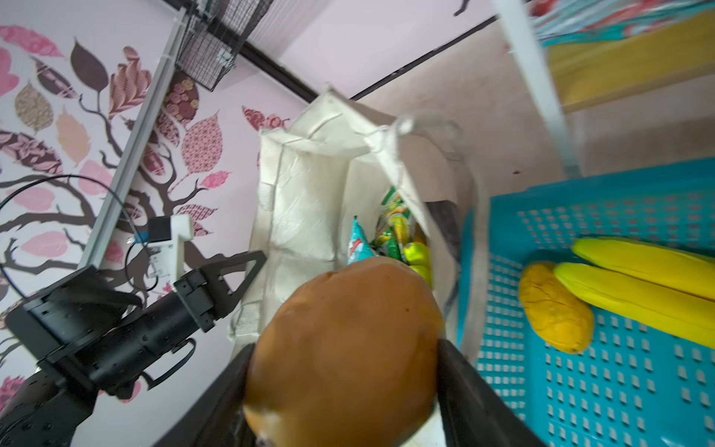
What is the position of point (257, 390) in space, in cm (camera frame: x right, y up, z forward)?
(-2.5, -4.7, 7.0)

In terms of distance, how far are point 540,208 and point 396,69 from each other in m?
0.558

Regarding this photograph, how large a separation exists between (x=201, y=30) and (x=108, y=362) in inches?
27.01

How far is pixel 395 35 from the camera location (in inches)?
23.03

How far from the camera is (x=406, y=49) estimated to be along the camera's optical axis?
0.611 meters

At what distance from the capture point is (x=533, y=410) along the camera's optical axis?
268 millimetres

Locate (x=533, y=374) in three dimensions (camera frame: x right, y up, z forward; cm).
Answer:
(20.7, -16.9, 27.7)

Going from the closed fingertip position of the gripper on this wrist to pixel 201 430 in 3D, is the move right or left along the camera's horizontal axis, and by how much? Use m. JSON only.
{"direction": "left", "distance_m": 0.030}

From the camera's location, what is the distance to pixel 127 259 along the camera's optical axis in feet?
1.787

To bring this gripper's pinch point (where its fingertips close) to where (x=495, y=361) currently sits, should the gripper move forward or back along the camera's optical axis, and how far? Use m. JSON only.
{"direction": "forward", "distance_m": 0.166}

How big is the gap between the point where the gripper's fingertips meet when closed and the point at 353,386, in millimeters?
27

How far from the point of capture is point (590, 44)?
186 millimetres

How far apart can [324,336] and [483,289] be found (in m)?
0.224

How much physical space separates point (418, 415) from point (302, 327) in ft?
0.137

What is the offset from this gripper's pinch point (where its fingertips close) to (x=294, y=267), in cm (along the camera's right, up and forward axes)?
(-8.2, -3.0, 29.7)

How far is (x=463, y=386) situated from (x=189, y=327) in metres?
0.336

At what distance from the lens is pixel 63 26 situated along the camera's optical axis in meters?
0.491

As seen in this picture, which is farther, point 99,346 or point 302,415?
point 99,346

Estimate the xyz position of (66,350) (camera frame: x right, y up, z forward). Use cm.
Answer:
(-27.7, -12.9, 24.7)

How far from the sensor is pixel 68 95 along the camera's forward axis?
0.494 m

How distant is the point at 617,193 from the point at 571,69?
9.9 cm

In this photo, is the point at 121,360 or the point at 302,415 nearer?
the point at 302,415

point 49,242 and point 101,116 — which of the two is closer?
point 49,242

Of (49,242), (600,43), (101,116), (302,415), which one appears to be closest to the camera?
(302,415)

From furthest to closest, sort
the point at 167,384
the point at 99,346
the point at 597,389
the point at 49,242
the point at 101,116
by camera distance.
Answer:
the point at 167,384, the point at 101,116, the point at 49,242, the point at 99,346, the point at 597,389

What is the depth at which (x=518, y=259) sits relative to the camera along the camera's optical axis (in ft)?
0.995

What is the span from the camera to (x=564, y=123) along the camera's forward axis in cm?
20.1
